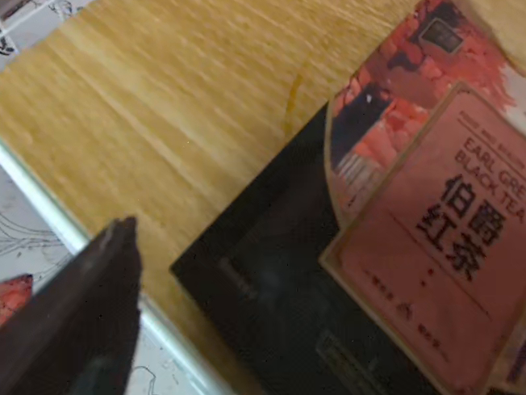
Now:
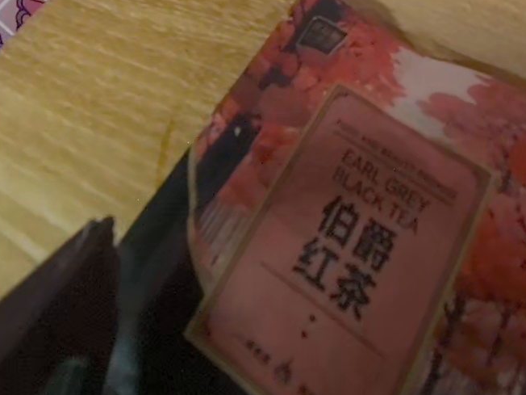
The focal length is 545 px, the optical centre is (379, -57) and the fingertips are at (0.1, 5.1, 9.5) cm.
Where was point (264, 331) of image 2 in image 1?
[389, 272]
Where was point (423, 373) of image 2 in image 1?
[522, 337]
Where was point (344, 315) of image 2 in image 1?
[458, 275]
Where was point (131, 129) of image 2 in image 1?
[261, 74]
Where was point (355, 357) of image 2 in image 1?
[465, 311]
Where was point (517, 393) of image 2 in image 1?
out of view
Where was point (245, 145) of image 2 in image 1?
[376, 112]
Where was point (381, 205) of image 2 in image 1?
[494, 191]
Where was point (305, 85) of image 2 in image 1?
[431, 74]
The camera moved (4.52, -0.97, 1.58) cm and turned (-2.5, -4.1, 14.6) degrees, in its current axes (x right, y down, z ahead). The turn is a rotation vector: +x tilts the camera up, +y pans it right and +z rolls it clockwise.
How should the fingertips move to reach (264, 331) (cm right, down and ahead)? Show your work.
In image 1: (389, 272)
Lens distortion: small
Without the rotation = (389, 272) rotated by (2.5, 4.1, -14.6) degrees = (506, 226)
Disparity in x = 506 - 264 = 242 px
Pixels from centre = 506 - 379 = 127 px
Depth = (focal length * move right - pixels from centre * move ahead) / disparity = (545 * 4.52 - 127 * 1.58) / 242 = (2463.4 - 200.66) / 242 = 2262.74 / 242 = 9.4 cm
Right of the camera: about -2.0 cm
Down from the camera: about 6.2 cm
From the fingertips = (right, down, depth) - fingertips = (-2.0, 6.2, 9.4) - (0.1, 5.1, 9.5) = (-2.1, 1.1, -0.1) cm
Between the fingers? maybe
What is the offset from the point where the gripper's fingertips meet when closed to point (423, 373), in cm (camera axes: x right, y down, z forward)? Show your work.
In image 1: (522, 337)
Lens distortion: small
Without the rotation = (522, 337) rotated by (2.5, 4.1, -14.6) degrees = (652, 259)
Disparity in x = 652 - 423 = 229 px
Pixels from centre = 652 - 379 = 273 px
Depth = (focal length * move right - pixels from centre * move ahead) / disparity = (545 * 4.52 - 273 * 1.58) / 229 = (2463.4 - 431.34) / 229 = 2032.06 / 229 = 8.9 cm
Right of the camera: about 0.7 cm
Down from the camera: about 6.5 cm
From the fingertips = (right, down, depth) - fingertips = (0.7, 6.5, 8.9) - (0.1, 5.1, 9.5) = (0.6, 1.4, -0.6) cm
Between the fingers? maybe
